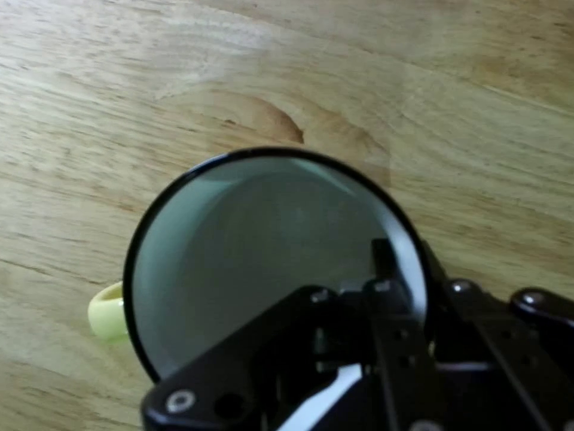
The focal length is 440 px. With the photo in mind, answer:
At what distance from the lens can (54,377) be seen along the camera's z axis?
24.8 centimetres

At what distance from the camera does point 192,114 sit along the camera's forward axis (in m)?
0.22

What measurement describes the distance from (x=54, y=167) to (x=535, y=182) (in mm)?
240

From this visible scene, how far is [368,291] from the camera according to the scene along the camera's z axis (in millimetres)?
125

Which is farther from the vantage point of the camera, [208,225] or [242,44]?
[242,44]

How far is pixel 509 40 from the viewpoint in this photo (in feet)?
0.65

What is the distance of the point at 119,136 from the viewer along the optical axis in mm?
229

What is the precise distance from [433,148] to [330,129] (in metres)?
0.05

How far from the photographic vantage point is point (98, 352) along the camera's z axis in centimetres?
24.3

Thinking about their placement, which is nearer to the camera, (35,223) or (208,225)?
(208,225)

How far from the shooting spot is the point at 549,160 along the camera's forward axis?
0.20 meters

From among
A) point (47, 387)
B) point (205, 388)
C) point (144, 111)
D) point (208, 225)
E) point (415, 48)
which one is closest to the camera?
point (205, 388)

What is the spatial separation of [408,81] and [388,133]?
26 mm

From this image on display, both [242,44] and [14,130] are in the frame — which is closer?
[242,44]

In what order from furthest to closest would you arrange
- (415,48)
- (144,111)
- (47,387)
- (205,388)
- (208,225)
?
(47,387) > (144,111) > (415,48) > (208,225) > (205,388)

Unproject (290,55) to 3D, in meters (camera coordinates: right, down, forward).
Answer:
(0.002, -0.077, 0.213)

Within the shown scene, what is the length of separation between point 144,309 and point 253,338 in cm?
6.7

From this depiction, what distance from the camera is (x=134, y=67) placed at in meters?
0.23

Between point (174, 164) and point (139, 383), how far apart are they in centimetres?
11.9

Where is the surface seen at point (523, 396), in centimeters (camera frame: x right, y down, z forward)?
(4.2, 3.2, 7.5)

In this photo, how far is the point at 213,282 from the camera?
0.18 m

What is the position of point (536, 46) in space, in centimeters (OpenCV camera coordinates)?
(11.6, -7.9, 19.7)

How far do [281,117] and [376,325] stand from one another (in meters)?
0.14
